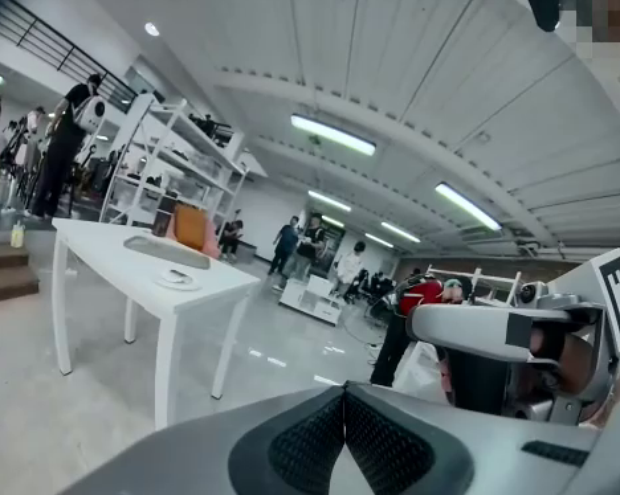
Prompt: How far apart, point to point, are pixel 417,129 and pixel 270,373? In m, please.
Response: My estimate is 3.00 metres.

Prompt: What is the direct line distance between pixel 440,121 and pixel 286,375? In m, please.
Response: Just about 2.95 metres.

Prompt: Taking 1 metre as the threshold, is pixel 440,121 beyond it from the camera?
Response: yes

Prompt: Between pixel 186,293 and pixel 309,351, how much farther out is the latter? In m, please.
Response: Estimated 1.42 metres.

